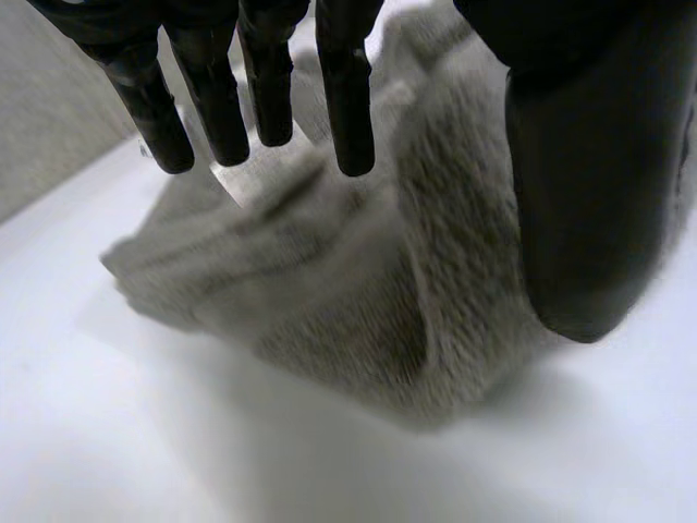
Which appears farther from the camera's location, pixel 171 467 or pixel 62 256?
pixel 62 256

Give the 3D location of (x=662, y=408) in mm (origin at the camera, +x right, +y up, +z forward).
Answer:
(131, -60, 177)

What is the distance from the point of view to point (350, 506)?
169 mm

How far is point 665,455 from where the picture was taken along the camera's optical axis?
0.163m

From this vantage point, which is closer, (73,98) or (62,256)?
(62,256)

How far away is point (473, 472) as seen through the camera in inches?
6.76

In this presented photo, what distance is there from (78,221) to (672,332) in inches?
18.59

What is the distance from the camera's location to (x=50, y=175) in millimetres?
542

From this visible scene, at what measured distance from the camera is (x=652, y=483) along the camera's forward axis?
15.7 centimetres

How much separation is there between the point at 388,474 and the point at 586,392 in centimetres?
9.4

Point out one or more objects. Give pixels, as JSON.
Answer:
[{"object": "cloth", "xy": [358, 295]}, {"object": "white tag", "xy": [242, 173]}]

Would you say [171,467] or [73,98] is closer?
[171,467]

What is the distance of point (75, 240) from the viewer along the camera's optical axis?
0.377 metres

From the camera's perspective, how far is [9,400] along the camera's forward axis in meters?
0.237

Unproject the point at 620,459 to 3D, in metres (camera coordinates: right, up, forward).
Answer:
(0.106, -0.076, 0.166)

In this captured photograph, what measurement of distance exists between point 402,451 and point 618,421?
91 mm

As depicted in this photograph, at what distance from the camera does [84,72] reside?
54.4 cm

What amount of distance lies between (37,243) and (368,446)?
1.290 ft
